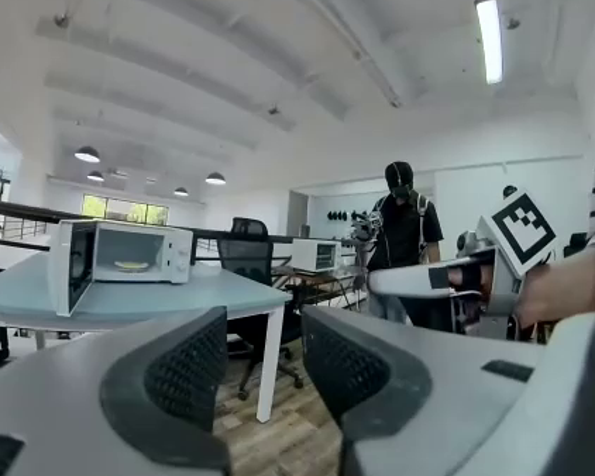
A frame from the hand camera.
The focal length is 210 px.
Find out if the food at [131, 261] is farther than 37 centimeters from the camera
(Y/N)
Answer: Y
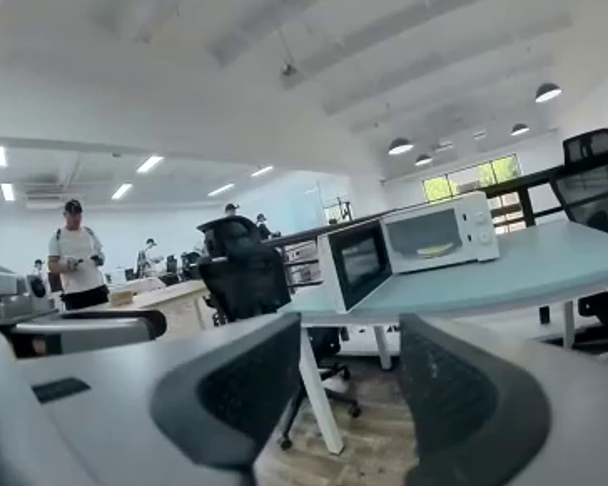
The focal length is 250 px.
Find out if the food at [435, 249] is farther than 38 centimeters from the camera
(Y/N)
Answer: Y
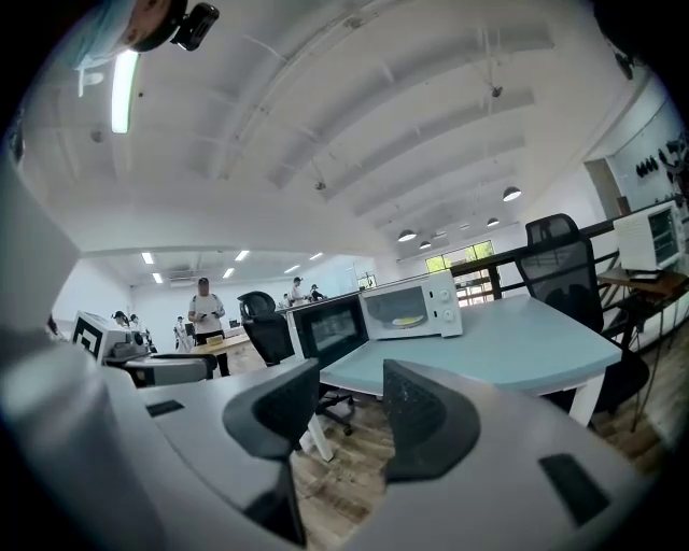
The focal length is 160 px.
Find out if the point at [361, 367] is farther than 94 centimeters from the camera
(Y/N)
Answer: N
